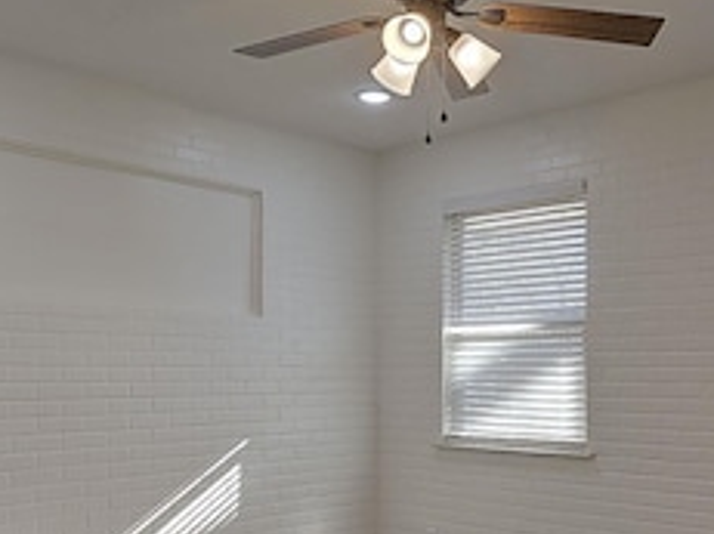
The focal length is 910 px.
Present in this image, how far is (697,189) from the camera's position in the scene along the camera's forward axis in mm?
4185

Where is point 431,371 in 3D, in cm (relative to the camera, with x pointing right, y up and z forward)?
(46, -64, 536)

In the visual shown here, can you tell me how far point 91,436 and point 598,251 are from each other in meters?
2.64

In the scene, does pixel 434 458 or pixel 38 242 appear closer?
pixel 38 242

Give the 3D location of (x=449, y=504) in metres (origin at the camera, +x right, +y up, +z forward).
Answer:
(0.56, -1.40, 5.16)

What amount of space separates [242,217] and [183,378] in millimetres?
960

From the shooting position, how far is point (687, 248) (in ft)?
13.7

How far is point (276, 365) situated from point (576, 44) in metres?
2.42

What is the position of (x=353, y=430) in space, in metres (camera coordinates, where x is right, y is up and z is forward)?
(0.00, -1.02, 5.54)

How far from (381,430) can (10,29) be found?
2.95 metres

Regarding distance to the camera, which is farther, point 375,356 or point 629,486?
point 375,356

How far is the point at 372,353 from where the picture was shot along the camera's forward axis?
570 centimetres

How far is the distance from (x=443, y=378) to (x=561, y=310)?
2.92ft

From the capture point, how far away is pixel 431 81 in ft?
14.8

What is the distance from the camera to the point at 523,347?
492 centimetres

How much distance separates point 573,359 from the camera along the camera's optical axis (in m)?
4.70

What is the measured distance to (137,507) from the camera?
4558mm

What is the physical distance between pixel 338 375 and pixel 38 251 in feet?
6.09

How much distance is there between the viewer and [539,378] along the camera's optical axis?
4827mm

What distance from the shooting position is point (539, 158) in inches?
192
